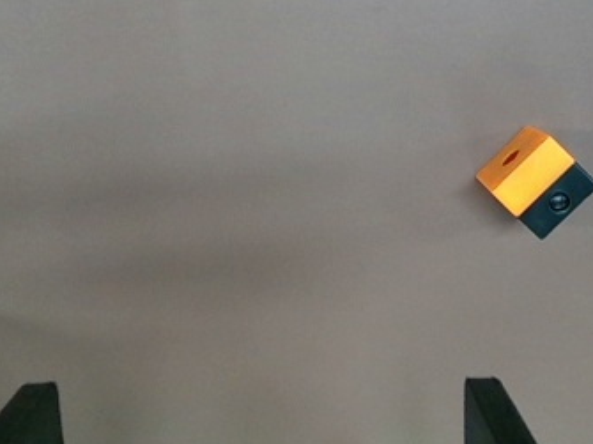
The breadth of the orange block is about 0.071 metres.
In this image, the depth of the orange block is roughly 0.601 metres.
